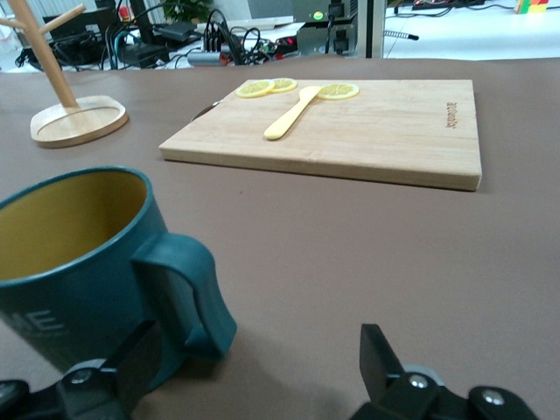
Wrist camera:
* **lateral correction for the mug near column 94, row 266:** left: 59 mm
